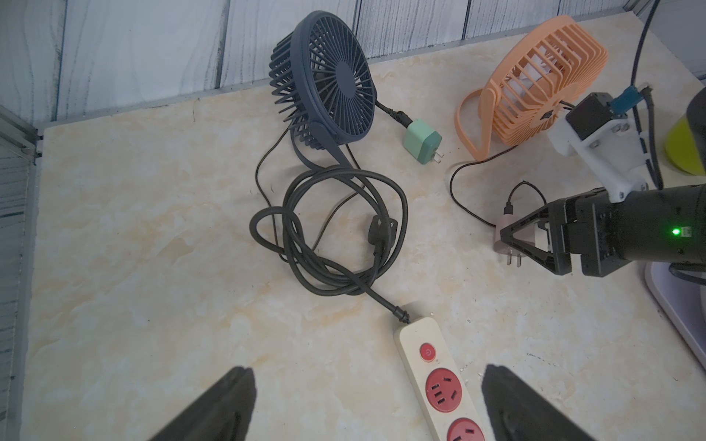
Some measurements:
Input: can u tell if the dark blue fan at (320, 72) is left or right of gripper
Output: Left
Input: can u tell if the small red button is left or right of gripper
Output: Right
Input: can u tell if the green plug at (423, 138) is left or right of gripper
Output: Right
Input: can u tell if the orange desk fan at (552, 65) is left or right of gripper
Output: Right
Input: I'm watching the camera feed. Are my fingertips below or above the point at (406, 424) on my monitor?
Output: Above
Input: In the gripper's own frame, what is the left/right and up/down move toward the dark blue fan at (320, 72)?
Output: 0.043 m left / 0.111 m up
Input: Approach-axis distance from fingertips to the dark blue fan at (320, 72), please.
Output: 0.247 m
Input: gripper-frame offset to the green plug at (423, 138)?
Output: 0.084 m right / 0.043 m up / 0.283 m forward
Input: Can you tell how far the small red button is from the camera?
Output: 0.250 m
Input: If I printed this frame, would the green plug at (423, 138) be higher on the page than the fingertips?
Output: Yes
